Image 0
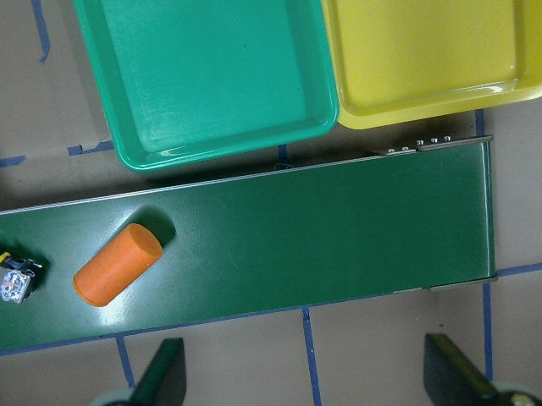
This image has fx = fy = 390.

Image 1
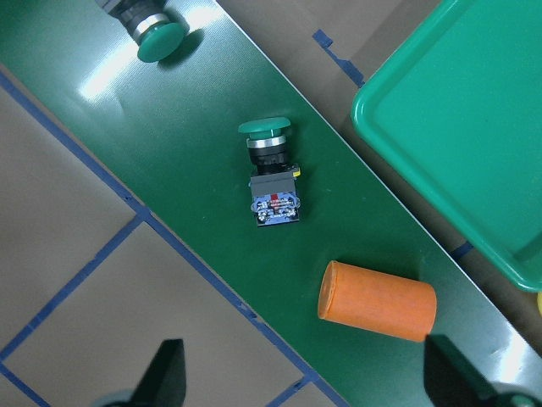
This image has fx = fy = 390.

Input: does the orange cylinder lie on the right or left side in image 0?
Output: Left.
